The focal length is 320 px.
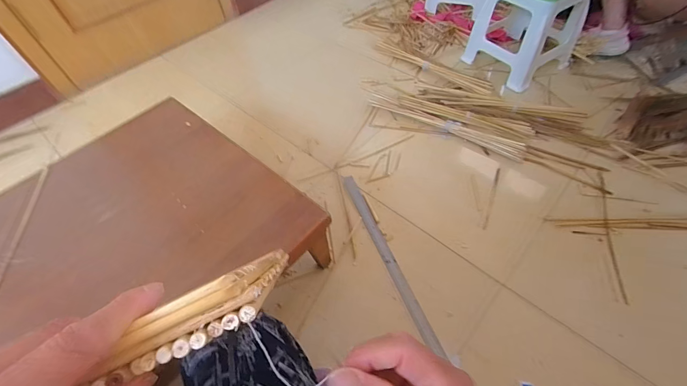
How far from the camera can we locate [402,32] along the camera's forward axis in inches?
62.85

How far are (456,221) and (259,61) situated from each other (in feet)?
3.834

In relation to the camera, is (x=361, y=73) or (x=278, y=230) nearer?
(x=278, y=230)

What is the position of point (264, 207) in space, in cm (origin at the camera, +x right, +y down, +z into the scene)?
(-17.8, 3.3, 73.0)

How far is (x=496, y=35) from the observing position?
1518mm

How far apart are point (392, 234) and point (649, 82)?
1187 millimetres

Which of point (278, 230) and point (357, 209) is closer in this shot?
point (278, 230)

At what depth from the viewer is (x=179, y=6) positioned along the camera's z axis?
1614mm

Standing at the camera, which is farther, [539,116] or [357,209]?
[539,116]

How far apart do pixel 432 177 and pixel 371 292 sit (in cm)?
44.6

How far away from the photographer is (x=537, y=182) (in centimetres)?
102.2

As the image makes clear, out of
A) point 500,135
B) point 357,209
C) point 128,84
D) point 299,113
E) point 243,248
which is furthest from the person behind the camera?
point 128,84

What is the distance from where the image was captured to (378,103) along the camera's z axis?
1269mm

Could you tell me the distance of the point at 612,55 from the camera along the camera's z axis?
4.285 feet

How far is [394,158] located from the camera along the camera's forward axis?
112.2 cm

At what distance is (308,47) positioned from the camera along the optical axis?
62.17 inches

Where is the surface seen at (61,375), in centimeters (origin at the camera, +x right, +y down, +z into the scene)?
(-11.7, 7.6, 13.5)

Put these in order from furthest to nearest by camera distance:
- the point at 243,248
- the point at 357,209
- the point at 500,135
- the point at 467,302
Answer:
the point at 500,135, the point at 357,209, the point at 467,302, the point at 243,248

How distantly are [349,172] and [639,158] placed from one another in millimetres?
916

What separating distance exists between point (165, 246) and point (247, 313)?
0.626m

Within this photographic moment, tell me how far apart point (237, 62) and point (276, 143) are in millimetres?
599

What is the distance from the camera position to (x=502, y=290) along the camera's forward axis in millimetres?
810

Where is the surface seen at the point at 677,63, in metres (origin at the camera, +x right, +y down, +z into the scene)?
(1.311, -0.509, 1.272)
